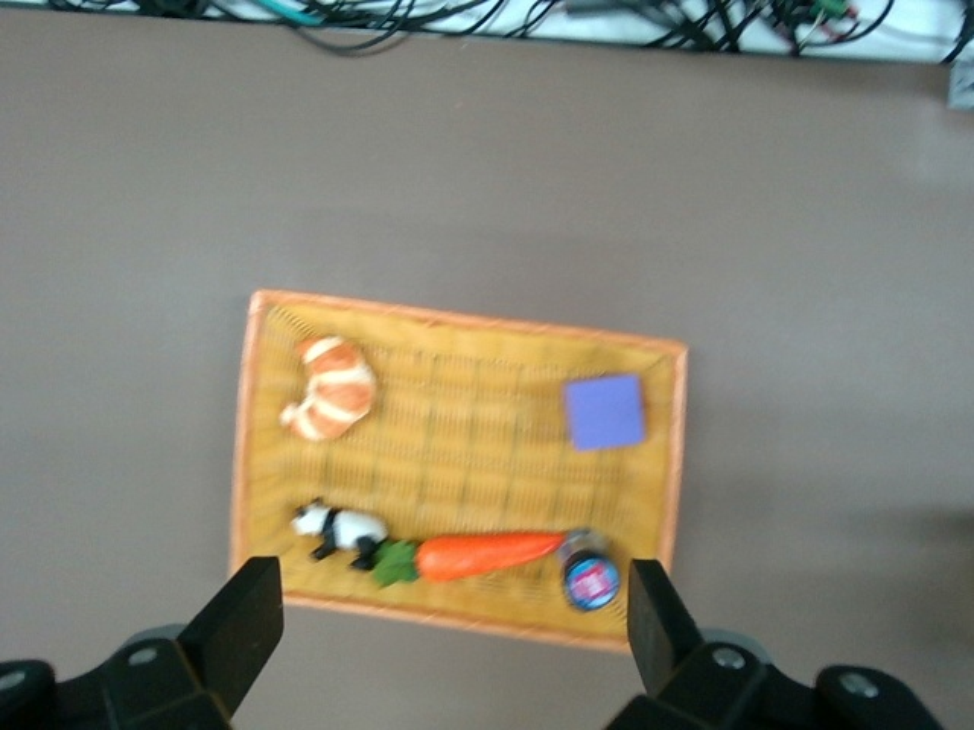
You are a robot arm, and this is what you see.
Operator: Would moving the gripper 20 inches in its pointing direction leave it still before the basket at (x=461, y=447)?
Robot: no
Operator: is the small bottle left of the jaws
Robot: no
Operator: Would a 27 inches advance of the TCP along its approach vector fall short of the small bottle?
Robot: no
